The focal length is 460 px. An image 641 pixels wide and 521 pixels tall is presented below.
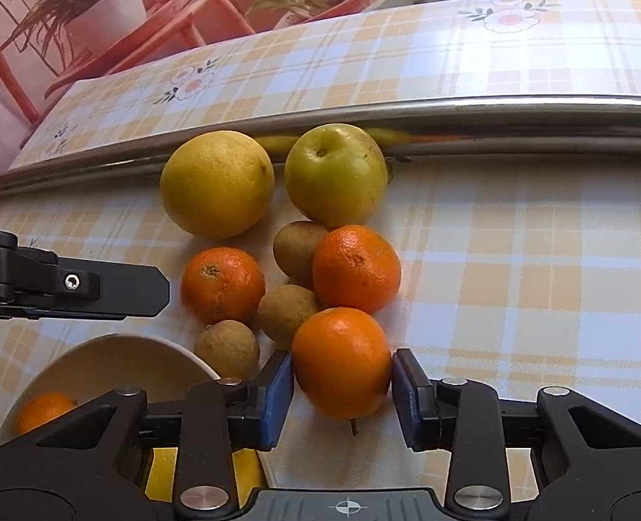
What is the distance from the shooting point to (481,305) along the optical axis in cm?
17.5

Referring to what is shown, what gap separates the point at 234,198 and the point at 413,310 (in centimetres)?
9.8

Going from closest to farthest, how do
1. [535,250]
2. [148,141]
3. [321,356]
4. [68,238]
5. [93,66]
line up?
[321,356] < [535,250] < [148,141] < [68,238] < [93,66]

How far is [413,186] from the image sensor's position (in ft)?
0.727

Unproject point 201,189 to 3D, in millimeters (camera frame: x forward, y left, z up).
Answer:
(216, 57, 34)

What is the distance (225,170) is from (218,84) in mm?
189

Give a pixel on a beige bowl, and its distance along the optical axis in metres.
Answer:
(115, 362), 0.209 metres

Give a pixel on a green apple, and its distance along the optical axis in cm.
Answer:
[336,175], 19.2 cm

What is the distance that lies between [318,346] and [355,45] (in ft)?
0.861

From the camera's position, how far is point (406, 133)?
21.5 centimetres

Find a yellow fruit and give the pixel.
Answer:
[161,471]

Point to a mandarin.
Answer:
(44,410)

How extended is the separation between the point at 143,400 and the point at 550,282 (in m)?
0.150

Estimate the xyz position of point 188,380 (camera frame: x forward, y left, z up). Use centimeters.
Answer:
(18.5, 5.5, -5.0)

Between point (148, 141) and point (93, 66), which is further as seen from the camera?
point (93, 66)

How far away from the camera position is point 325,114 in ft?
0.764

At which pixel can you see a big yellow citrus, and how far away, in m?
(218, 184), 0.215 m

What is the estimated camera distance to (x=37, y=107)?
0.640 m

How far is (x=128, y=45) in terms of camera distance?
68.3 centimetres

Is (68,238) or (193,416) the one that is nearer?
(193,416)

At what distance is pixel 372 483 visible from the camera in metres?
0.154

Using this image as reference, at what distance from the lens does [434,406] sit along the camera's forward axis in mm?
98

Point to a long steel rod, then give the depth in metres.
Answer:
(552, 122), 0.180 metres
